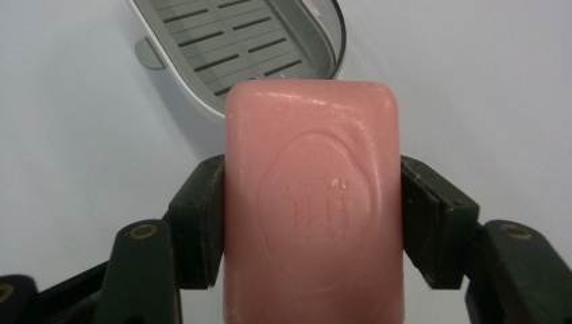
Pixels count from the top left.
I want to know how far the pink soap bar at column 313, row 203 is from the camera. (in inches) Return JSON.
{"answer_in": 2.9}
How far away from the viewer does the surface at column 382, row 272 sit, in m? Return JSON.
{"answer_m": 0.074}
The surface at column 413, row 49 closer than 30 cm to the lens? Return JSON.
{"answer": true}
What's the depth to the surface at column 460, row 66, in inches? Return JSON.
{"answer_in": 7.8}
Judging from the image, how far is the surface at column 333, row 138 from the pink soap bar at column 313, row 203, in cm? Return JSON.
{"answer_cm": 1.7}
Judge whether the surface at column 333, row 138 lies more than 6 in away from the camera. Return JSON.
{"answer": false}
